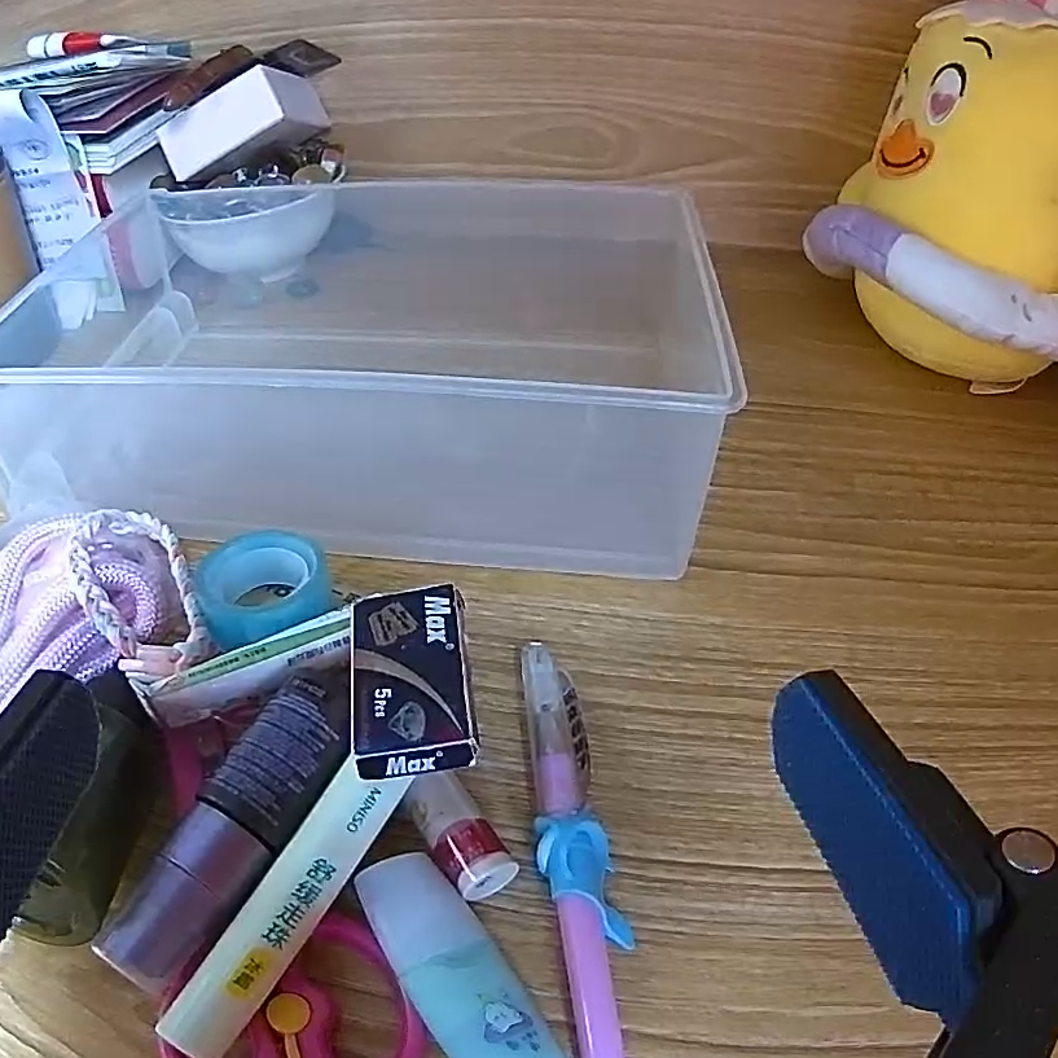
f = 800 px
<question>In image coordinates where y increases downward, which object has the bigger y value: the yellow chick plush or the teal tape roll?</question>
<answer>the teal tape roll</answer>
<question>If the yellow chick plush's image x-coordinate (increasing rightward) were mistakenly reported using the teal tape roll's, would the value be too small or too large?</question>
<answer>too small</answer>
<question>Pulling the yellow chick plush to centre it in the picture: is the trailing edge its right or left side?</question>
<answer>right</answer>
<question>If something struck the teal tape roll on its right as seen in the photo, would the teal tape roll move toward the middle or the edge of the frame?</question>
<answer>the edge</answer>
